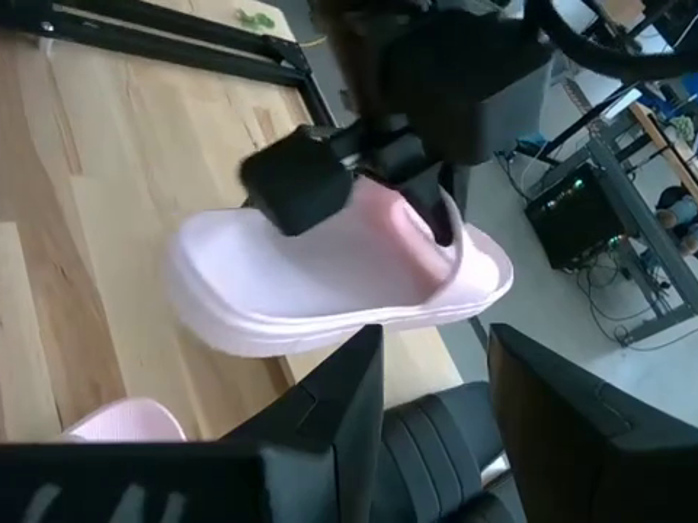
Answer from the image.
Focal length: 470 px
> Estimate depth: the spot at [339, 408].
The camera is 67 mm from the spot at [339, 408].
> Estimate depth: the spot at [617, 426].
The camera is 59 mm from the spot at [617, 426].
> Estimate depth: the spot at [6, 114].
The camera is 438 mm from the spot at [6, 114].
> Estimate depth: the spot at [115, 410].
The camera is 335 mm from the spot at [115, 410].
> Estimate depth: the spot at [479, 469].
The camera is 395 mm from the spot at [479, 469].
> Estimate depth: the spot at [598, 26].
The camera is 2846 mm from the spot at [598, 26].
